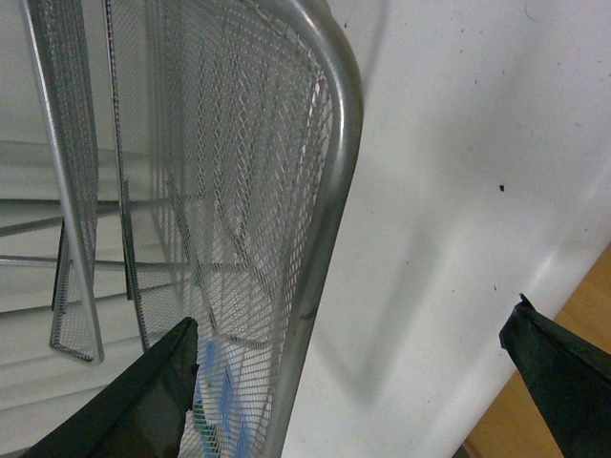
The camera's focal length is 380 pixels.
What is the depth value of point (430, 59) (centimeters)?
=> Approximately 18 cm.
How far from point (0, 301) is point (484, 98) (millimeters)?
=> Close to 618 mm.
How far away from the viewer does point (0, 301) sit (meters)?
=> Point (0, 301) sits about 0.51 m away.
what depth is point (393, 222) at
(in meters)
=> Its depth is about 0.21 m.
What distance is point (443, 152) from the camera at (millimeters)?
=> 174 mm or so.
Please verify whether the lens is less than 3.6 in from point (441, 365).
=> No.
